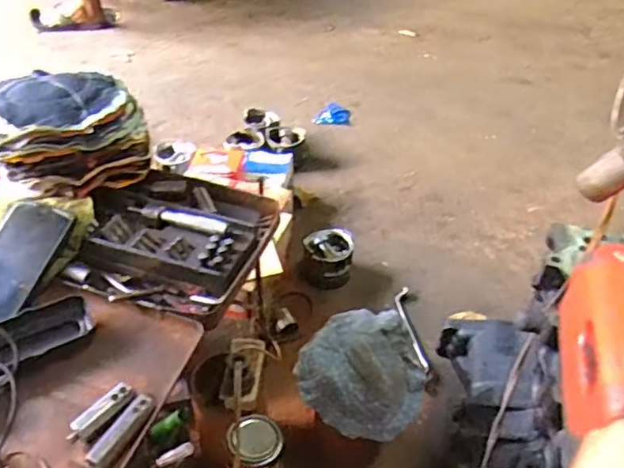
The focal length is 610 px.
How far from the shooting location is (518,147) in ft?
5.511

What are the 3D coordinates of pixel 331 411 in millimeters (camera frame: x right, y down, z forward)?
(24, 222, 760)

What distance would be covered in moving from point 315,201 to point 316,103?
1.571ft

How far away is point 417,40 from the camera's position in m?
2.140

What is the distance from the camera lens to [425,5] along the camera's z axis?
91.35 inches

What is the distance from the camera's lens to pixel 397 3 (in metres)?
2.342

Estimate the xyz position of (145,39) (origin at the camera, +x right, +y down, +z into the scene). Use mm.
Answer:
(-568, -664, 2041)

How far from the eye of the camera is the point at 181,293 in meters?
0.631

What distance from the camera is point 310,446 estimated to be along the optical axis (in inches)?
35.80

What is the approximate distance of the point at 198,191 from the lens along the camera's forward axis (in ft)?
2.467

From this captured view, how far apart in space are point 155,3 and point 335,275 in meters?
1.644

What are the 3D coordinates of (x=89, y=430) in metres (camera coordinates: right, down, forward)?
(-0.188, 0.167, 0.506)

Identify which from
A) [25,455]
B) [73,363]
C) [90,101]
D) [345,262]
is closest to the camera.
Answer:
[25,455]

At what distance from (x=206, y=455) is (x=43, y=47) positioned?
1.684 metres

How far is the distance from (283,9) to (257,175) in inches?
49.32

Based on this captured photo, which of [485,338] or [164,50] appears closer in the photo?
[485,338]

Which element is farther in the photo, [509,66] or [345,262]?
[509,66]

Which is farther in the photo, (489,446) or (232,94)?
(232,94)

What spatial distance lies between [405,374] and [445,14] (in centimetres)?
182.9

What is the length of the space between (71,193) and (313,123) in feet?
3.344

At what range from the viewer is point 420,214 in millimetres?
1356

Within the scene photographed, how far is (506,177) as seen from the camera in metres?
1.519

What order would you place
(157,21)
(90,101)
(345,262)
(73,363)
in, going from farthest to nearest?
(157,21), (345,262), (90,101), (73,363)
